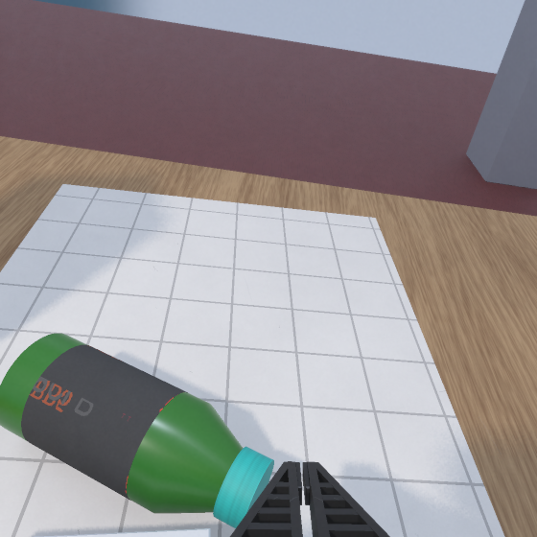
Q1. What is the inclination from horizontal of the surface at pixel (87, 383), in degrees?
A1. 11°

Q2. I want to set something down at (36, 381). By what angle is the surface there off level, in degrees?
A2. 31°

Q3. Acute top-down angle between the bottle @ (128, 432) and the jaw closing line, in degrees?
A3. 24°

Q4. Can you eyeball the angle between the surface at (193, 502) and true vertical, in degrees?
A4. 6°

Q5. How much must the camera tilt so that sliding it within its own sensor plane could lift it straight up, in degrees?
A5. 35°

